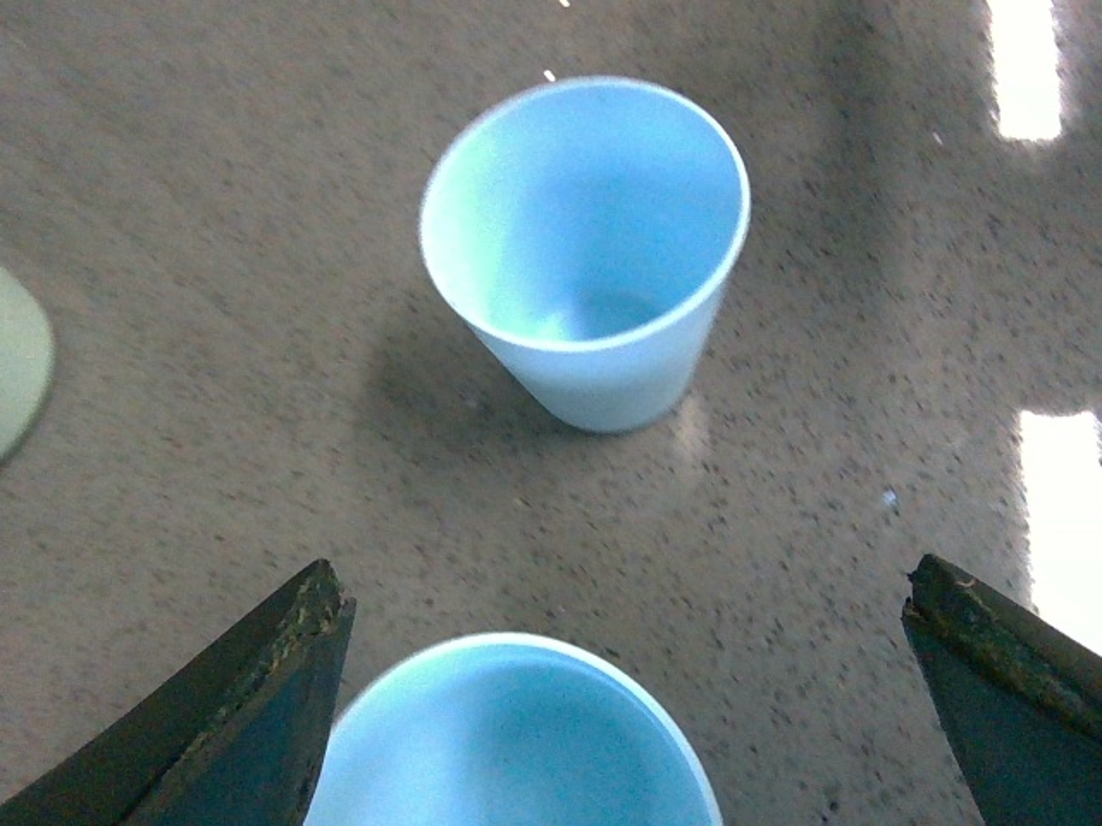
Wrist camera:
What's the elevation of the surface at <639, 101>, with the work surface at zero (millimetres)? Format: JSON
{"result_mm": 85}
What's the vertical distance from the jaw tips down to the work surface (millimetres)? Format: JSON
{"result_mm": 112}
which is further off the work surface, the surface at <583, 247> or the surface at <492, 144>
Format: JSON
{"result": "surface at <492, 144>"}
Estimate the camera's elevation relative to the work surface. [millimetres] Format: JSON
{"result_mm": 214}
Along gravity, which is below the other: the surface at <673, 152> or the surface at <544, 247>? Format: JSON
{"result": "surface at <544, 247>"}
